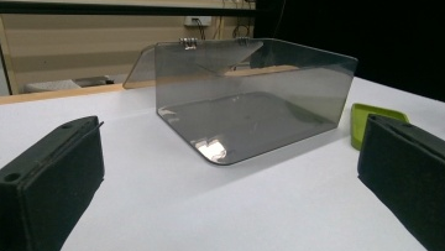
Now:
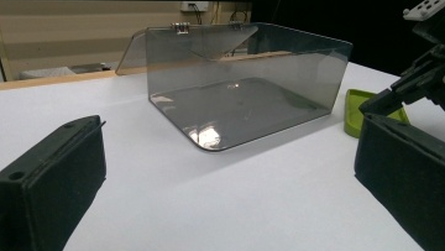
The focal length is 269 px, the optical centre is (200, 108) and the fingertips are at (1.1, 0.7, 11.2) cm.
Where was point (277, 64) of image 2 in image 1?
[284, 79]
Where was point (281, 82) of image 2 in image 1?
[287, 96]
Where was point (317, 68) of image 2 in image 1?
[322, 83]
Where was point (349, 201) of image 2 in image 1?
[359, 216]
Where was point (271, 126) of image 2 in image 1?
[279, 140]
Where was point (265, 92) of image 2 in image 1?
[272, 106]
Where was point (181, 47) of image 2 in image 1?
[189, 62]
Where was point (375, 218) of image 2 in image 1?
[386, 233]
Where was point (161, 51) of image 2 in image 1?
[169, 65]
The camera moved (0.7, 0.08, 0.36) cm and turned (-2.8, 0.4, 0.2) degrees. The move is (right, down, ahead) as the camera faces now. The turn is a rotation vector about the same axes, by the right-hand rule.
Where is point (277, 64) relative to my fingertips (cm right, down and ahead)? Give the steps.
Match in image 1: (284, 79)
Lens distortion: small
With the camera's turn undone = (284, 79) rotated by (2.8, -0.4, -0.2) degrees = (282, 65)
Disparity in x = 282 - 277 = 5 px, too small to triangulate
Depth ≈ 26.7 cm
Right of the camera = (x - centre x) × depth / focal length = (277 - 200) × 26.7 / 269 = 7.6 cm
Down from the camera = (y - centre y) × depth / focal length = (64 - 108) × 26.7 / 269 = -4.4 cm
Offset = (right, down, depth) - fingertips = (7.6, -4.4, 26.7) - (1.1, 0.7, 11.2) = (6.5, -5.1, 15.5) cm
Between the fingers? no
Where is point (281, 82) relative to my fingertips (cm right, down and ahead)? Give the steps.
Match in image 1: (287, 96)
Lens distortion: small
With the camera's turn undone = (287, 96) rotated by (2.8, -0.4, -0.2) degrees = (285, 83)
Disparity in x = 285 - 281 = 4 px, too small to triangulate
Depth ≈ 28.2 cm
Right of the camera = (x - centre x) × depth / focal length = (281 - 200) × 28.2 / 269 = 8.5 cm
Down from the camera = (y - centre y) × depth / focal length = (82 - 108) × 28.2 / 269 = -2.7 cm
Offset = (right, down, depth) - fingertips = (8.5, -2.7, 28.2) - (1.1, 0.7, 11.2) = (7.4, -3.4, 17.0) cm
Between the fingers? no
